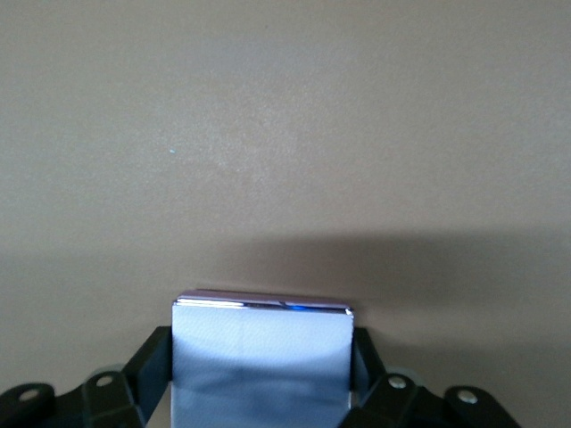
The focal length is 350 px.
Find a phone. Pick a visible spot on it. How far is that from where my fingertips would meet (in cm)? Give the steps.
Where the fingertips would meet: pixel (265, 341), depth ≈ 16.4 cm
Phone: pixel (262, 360), depth ≈ 13.8 cm
Forward = object depth − fingertip depth = 13.8 − 16.4 = -2.6 cm
Right of the fingertips ≈ 0.1 cm
Down from the fingertips ≈ -0.2 cm
Straight-line distance = √(forward² + right² + down²) = √((-2.6)² + 0.1² + (-0.2)²) = 2.6 cm
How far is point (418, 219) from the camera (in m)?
0.148
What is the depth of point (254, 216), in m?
0.154
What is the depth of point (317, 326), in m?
0.137
